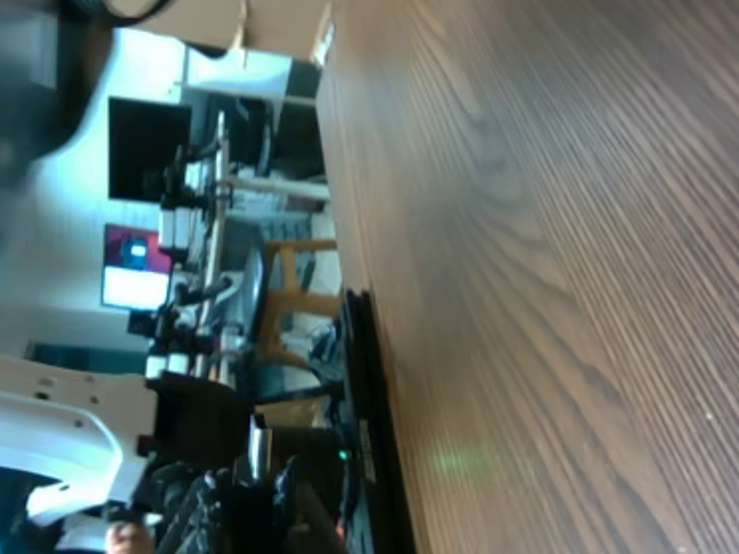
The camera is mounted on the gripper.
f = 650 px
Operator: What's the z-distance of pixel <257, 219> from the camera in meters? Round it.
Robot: 3.24 m
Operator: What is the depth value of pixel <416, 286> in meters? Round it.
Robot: 0.44 m
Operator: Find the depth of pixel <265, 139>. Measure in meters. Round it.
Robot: 3.74 m
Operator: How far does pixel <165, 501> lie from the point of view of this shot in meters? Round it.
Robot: 0.37 m
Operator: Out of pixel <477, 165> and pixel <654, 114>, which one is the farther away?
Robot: pixel <477, 165>
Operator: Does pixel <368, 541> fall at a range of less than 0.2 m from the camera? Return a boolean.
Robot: false
